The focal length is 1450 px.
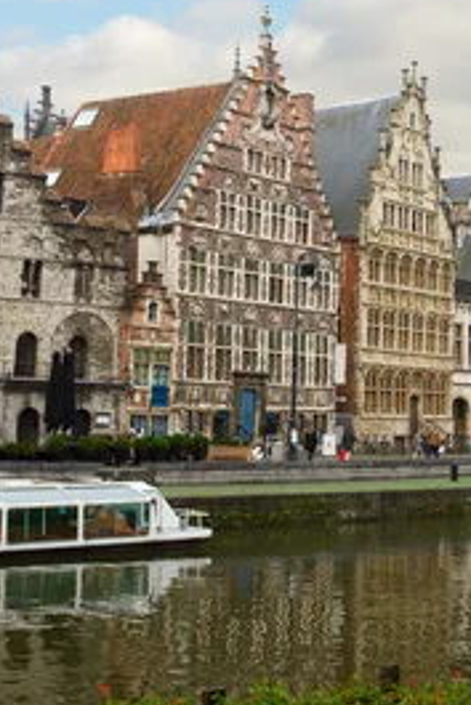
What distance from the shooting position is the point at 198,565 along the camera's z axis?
124 feet

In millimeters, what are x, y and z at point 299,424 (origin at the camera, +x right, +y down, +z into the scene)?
(3130, 3495, 71019)

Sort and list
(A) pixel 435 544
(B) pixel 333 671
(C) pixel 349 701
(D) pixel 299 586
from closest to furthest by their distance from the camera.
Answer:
(C) pixel 349 701 < (B) pixel 333 671 < (D) pixel 299 586 < (A) pixel 435 544

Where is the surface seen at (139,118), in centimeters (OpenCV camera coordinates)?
(-470, -1149, 7058)

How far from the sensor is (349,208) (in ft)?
252

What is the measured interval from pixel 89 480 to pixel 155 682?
1896 cm

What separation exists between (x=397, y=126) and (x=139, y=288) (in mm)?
22838

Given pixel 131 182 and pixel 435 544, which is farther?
pixel 131 182

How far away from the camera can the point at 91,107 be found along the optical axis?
74.5 metres

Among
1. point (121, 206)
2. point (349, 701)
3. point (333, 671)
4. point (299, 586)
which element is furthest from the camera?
point (121, 206)

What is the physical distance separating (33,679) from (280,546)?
20.2 metres

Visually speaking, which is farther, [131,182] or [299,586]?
[131,182]

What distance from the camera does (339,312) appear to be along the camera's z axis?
75838 millimetres

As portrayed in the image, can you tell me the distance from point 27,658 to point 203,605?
6996mm

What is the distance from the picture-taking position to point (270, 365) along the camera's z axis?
226 ft

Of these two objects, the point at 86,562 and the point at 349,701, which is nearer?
the point at 349,701

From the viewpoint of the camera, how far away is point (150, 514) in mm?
39319

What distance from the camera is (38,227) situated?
5816cm

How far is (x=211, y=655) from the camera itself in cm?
2484

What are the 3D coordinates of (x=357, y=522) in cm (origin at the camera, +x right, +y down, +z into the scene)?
(413, 572, 4911)

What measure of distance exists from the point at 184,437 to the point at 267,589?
21.4m

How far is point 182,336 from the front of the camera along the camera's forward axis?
6382 cm

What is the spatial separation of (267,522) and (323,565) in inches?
291
